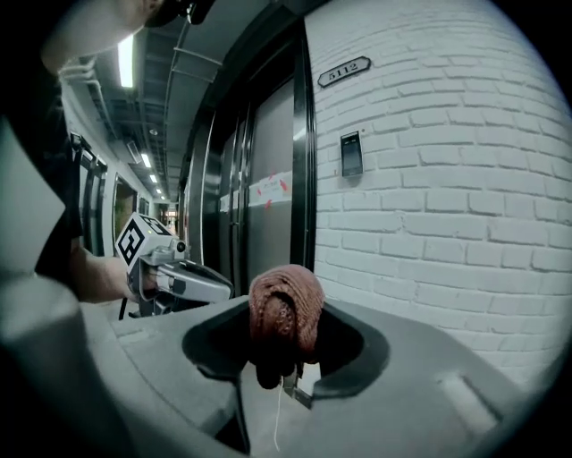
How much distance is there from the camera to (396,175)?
317 mm

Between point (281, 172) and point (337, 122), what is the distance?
53.8 cm

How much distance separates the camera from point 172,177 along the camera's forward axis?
4.00m

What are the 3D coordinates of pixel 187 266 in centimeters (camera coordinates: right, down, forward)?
(-16.7, 6.3, 19.3)

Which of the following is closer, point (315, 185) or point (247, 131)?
point (315, 185)

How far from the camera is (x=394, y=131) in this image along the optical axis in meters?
0.30

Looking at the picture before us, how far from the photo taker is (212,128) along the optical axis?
1.87 meters

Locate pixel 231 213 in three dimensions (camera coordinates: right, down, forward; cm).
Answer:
(-59.2, -16.5, 139.5)

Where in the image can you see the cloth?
(286,314)

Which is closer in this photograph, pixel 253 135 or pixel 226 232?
pixel 253 135

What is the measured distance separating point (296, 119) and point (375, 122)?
0.35 metres

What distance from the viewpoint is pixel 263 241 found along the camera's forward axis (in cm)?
109.9

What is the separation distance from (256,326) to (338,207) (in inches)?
17.67

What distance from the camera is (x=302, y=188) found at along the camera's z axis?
0.52 meters

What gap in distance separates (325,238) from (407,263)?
0.28 metres

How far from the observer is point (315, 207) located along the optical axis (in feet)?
1.68

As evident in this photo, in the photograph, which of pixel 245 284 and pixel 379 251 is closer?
pixel 379 251

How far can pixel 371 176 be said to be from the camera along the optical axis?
0.37 m
